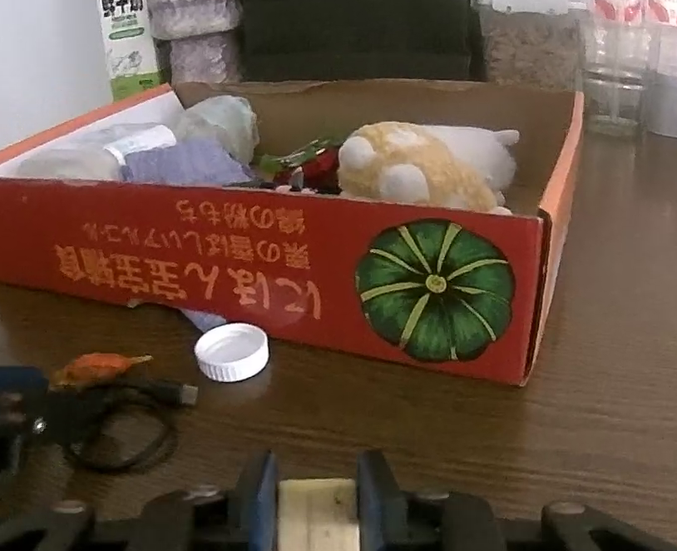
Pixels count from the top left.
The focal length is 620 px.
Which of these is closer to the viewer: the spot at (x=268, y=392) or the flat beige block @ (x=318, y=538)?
The flat beige block @ (x=318, y=538) sits closer.
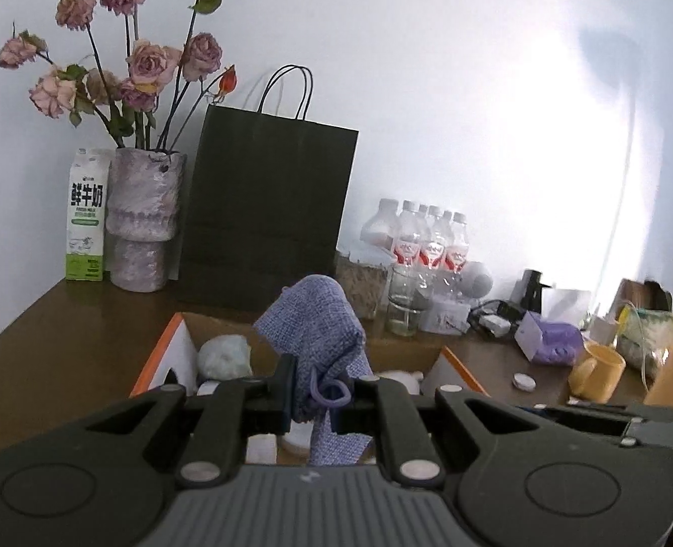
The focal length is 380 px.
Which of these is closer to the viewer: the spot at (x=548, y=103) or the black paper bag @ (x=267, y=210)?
The black paper bag @ (x=267, y=210) sits closer.
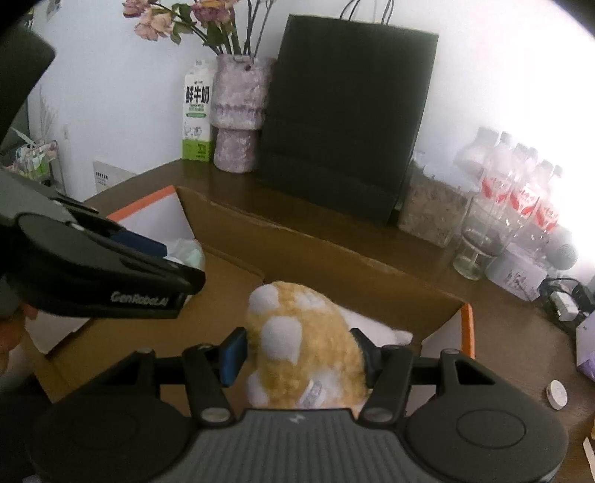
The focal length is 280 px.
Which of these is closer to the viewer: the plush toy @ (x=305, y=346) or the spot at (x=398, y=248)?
The plush toy @ (x=305, y=346) sits closer.
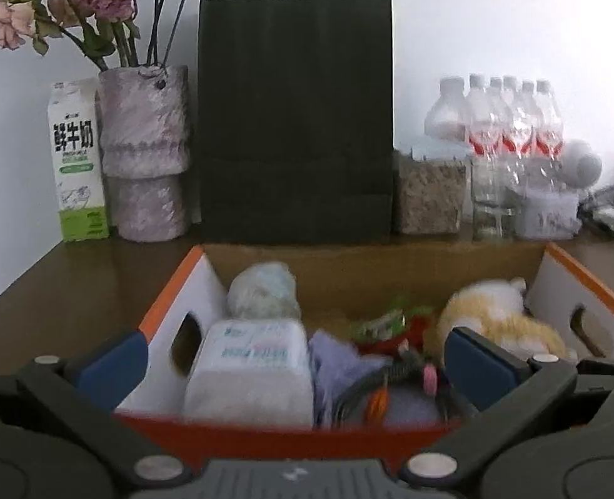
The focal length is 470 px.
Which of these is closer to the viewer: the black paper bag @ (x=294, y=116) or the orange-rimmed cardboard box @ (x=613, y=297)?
The orange-rimmed cardboard box sits closer.
